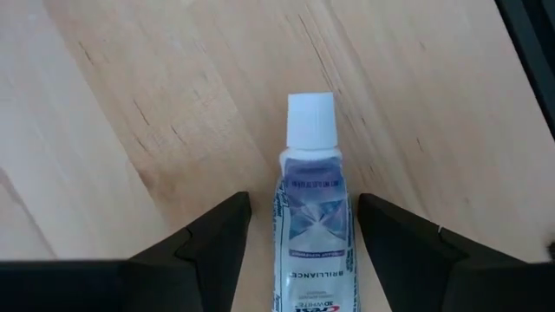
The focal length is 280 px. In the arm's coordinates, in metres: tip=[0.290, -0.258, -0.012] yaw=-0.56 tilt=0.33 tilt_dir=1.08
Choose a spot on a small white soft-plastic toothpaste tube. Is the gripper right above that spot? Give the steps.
Small white soft-plastic toothpaste tube: at (315, 263)
Going straight down, the gripper lands at: (305, 207)
Offset right in the picture ≈ 0.001 m
Offset up in the picture ≈ -0.013 m
Picture right, in the arm's axes = (cos(yaw), sin(yaw)) = (cos(-0.56), sin(-0.56)) = (0.847, -0.531)
Picture up, in the arm's axes = (-sin(yaw), cos(yaw)) = (0.531, 0.847)
Move = offset right * picture right + offset up * picture up = 0.001 * (0.847, -0.531) + (-0.013) * (0.531, 0.847) = (-0.006, -0.012) m
Target = tip + move = (0.290, -0.258) + (-0.006, -0.012) = (0.284, -0.270) m
Length of the move = sqrt((-0.006)^2 + (-0.012)^2) = 0.013 m
Lined up (within 0.02 m)? 0.013 < 0.02, so yes
